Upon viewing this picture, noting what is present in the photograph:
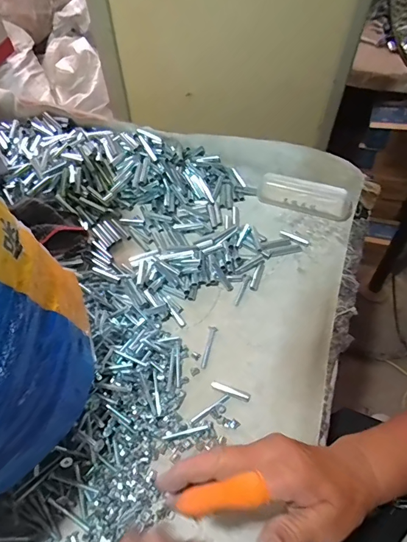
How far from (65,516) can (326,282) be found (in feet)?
1.385

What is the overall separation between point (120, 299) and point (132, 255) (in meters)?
0.085

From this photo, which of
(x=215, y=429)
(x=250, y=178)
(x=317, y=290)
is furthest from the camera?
(x=250, y=178)

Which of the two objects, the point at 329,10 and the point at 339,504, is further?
the point at 329,10

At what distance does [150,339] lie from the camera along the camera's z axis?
0.488 metres

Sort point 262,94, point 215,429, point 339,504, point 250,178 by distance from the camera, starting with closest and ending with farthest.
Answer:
point 339,504 < point 215,429 < point 250,178 < point 262,94

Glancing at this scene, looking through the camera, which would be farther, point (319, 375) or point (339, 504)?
point (319, 375)

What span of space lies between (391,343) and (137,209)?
3.046 feet

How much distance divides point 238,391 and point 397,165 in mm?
1135

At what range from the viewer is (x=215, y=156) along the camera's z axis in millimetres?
651

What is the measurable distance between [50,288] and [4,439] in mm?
119

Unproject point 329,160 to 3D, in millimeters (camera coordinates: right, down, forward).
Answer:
(197, -173, 605)

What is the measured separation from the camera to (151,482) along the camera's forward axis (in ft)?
1.335

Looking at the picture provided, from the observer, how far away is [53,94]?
93.2 cm

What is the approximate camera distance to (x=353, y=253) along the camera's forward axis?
577 millimetres

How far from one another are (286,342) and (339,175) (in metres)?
0.284

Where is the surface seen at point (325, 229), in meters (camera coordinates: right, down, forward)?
(0.190, -0.065, 0.603)

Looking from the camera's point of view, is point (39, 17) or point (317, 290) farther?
point (39, 17)

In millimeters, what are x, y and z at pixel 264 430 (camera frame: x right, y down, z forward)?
(69, 181, 438)

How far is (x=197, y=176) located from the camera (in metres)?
0.648

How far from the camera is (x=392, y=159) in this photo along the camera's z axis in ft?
4.257

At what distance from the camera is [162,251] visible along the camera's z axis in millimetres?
578

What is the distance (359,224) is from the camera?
61.1 centimetres
